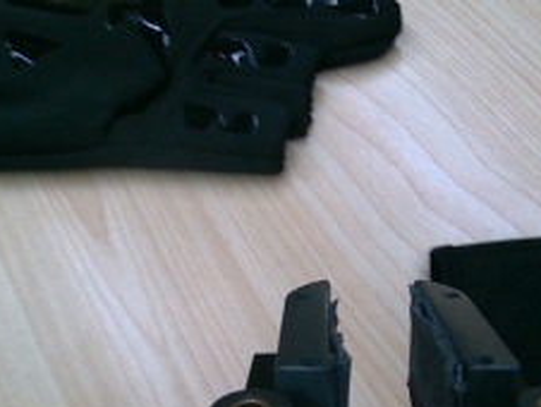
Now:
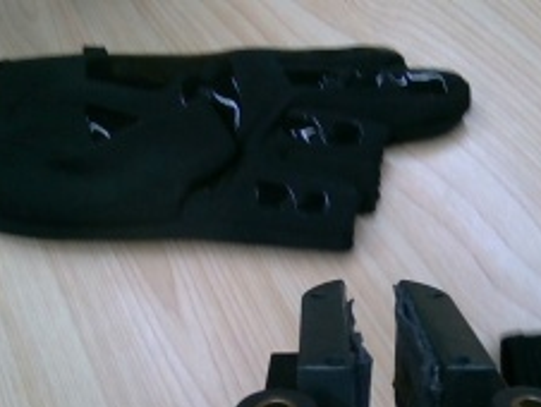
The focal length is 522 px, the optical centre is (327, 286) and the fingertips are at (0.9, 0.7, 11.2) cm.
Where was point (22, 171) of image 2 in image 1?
out of view
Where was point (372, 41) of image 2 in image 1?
out of view
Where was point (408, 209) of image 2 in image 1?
[340, 133]
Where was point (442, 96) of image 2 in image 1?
[373, 17]
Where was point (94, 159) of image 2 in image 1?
[15, 86]
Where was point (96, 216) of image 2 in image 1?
[18, 143]
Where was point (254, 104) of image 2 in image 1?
[182, 27]
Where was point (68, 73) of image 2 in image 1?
out of view
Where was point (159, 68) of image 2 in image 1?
out of view
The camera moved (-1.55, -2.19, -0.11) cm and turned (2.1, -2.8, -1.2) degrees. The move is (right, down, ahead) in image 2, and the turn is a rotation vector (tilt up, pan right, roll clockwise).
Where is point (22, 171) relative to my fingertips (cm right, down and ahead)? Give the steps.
Same point in image 1: out of view, so can't triangulate
Depth ~ 21.8 cm
Right of the camera = (x - centre x) * depth / focal length = (22 - 327) * 21.8 / 522 = -12.7 cm
Down from the camera = (y - centre y) * depth / focal length = (171 - 286) * 21.8 / 522 = -4.8 cm
Offset = (right, down, depth) - fingertips = (-12.7, -4.8, 21.8) - (0.9, 0.7, 11.2) = (-13.6, -5.5, 10.6) cm
Would closing now pinch that exact spot? no
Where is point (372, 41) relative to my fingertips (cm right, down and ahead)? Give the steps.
Same point in image 1: out of view, so can't triangulate
Depth ~ 23.8 cm
Right of the camera = (x - centre x) * depth / focal length = (372 - 327) * 23.8 / 522 = 2.1 cm
Down from the camera = (y - centre y) * depth / focal length = (41 - 286) * 23.8 / 522 = -11.2 cm
Offset = (right, down, depth) - fingertips = (2.1, -11.2, 23.8) - (0.9, 0.7, 11.2) = (1.2, -11.9, 12.6) cm
Would closing now pinch that exact spot? no
